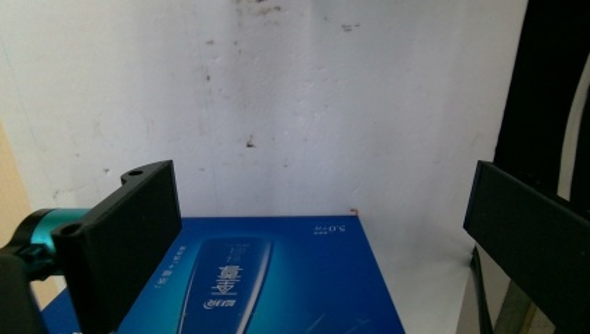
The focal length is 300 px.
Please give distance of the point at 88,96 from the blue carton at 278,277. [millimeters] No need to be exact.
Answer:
250
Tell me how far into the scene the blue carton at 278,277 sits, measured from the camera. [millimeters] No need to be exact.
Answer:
238
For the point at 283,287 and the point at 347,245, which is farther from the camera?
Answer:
point at 347,245
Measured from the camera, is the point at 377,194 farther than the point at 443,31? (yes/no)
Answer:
yes
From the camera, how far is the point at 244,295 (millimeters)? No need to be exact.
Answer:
220
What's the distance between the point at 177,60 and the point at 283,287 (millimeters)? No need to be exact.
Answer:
222
